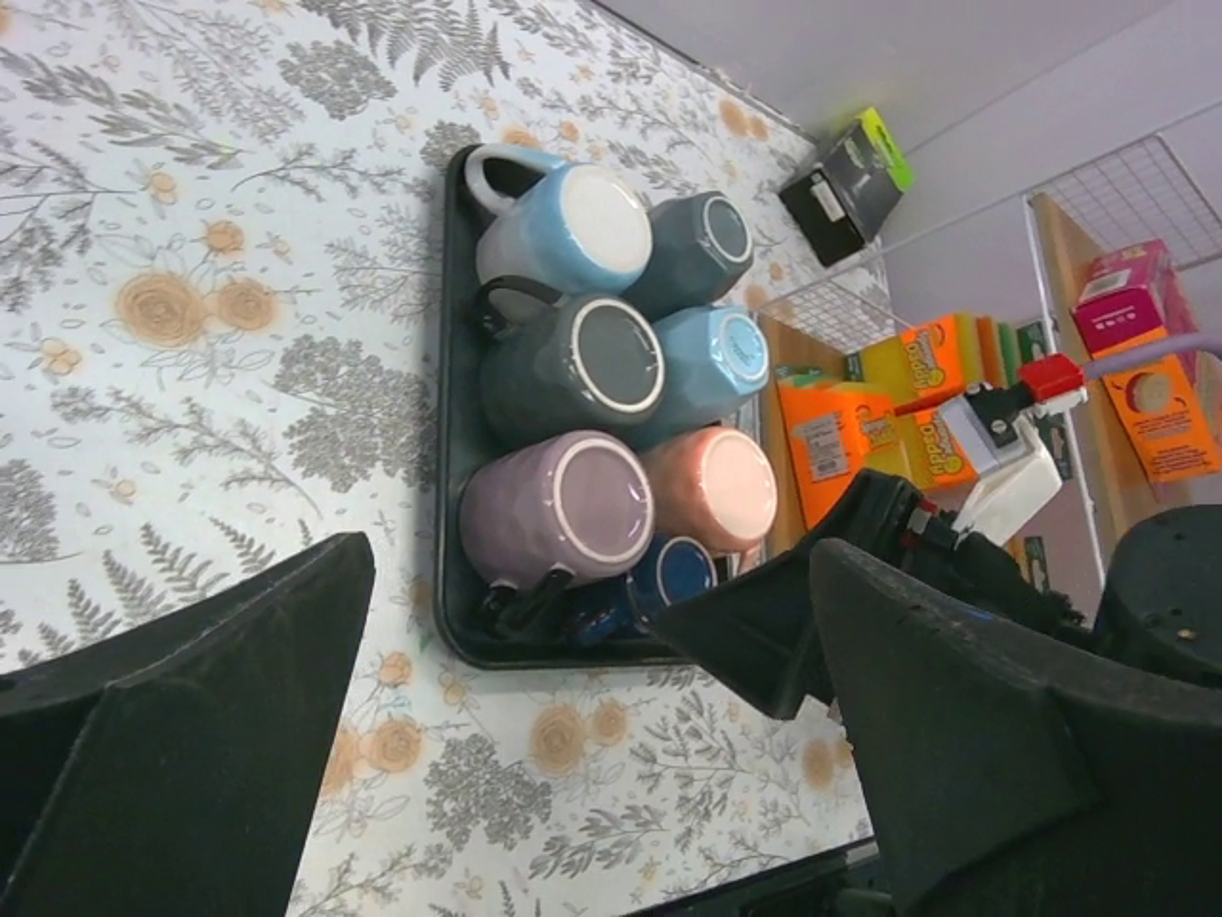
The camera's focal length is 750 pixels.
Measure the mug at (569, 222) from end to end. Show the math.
Actual size ~ 10.7 cm
Edge pixels: (491, 212), (650, 233)
Apparent size = sqrt((650 - 491)**2 + (233 - 212)**2) = 160 px
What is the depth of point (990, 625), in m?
0.098
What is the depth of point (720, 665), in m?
0.306
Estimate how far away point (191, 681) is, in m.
0.086
